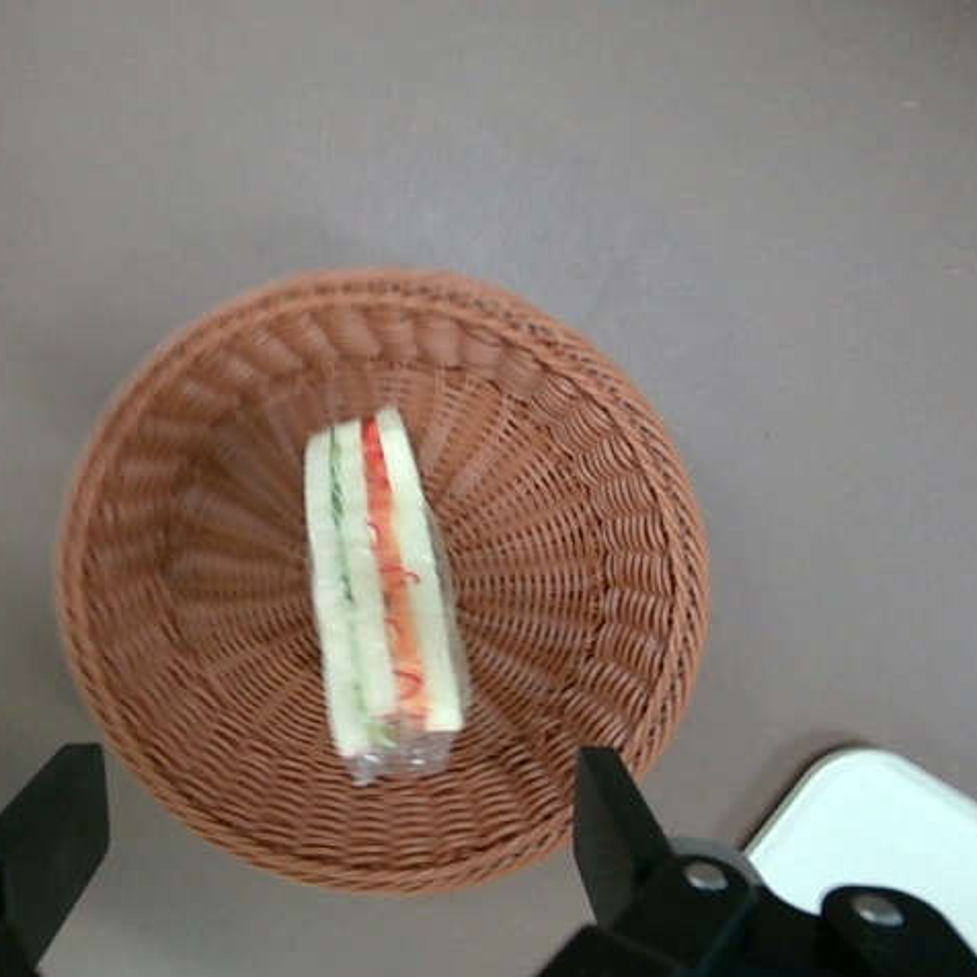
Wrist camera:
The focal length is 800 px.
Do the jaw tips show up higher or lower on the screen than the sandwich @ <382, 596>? Lower.
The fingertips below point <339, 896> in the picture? No.
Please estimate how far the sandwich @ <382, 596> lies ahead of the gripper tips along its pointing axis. 14.7 centimetres forward.
